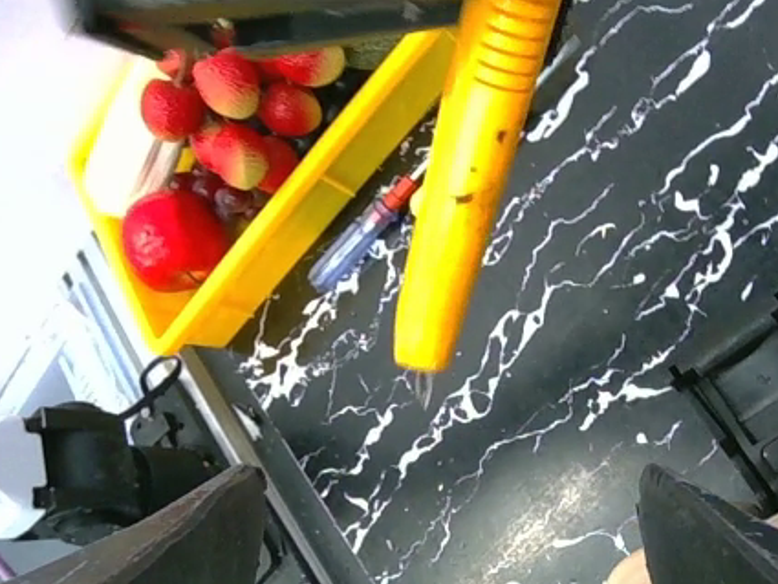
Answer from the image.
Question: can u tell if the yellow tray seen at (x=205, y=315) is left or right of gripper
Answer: left

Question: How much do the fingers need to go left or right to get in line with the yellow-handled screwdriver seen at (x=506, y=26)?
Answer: 1.1 cm to the right

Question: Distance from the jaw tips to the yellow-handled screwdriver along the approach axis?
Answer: 6.7 cm

